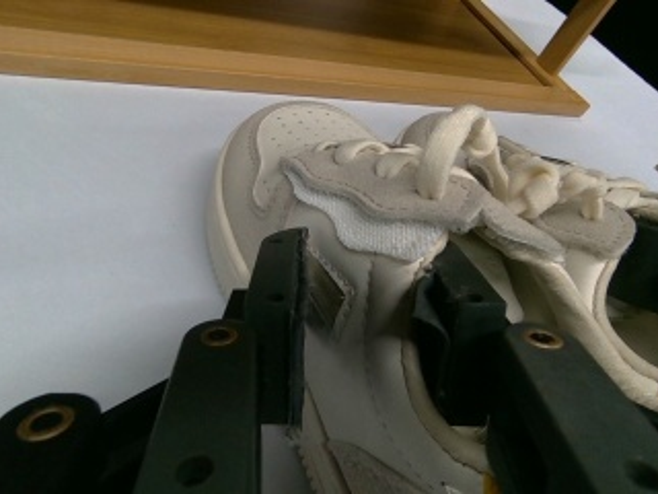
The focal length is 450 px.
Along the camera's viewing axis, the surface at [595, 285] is 10.1 cm out.
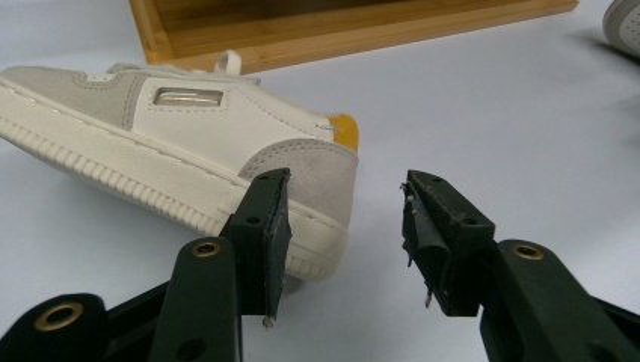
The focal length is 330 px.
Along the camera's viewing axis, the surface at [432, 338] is 14.9 cm out.
